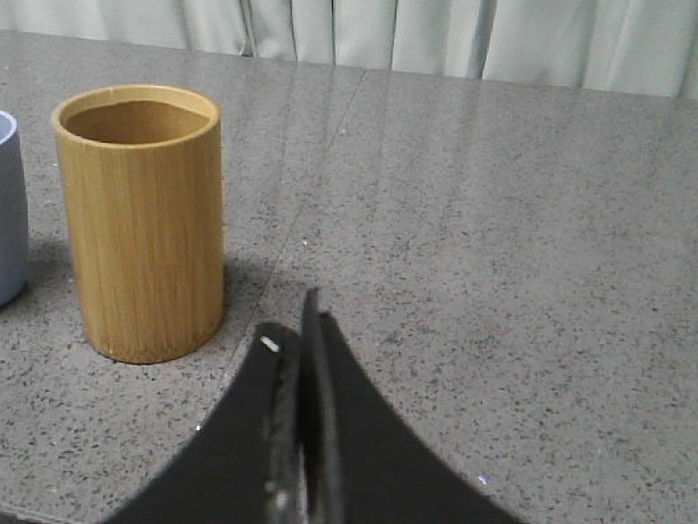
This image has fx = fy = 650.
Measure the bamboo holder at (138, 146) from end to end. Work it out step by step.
Actual span ~ 15.0 cm
Endpoints: (131, 85), (171, 357)
Apparent span = sqrt((171 - 131)**2 + (357 - 85)**2) = 275 px
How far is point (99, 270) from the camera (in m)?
0.327
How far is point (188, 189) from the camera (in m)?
0.315
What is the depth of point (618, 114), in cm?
69.0
